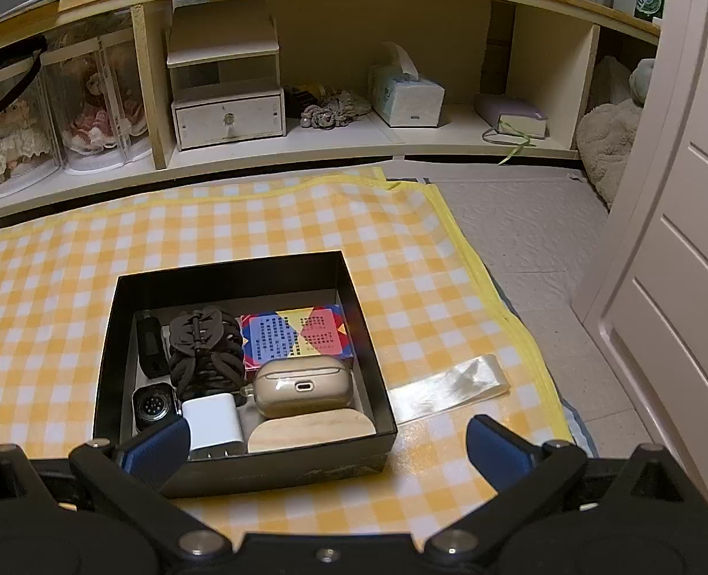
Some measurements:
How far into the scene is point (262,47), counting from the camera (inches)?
21 in
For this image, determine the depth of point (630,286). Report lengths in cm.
37 cm
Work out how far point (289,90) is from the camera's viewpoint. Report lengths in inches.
28 in
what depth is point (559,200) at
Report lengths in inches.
24 in
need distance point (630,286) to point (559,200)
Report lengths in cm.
29 cm
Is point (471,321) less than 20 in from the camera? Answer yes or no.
yes
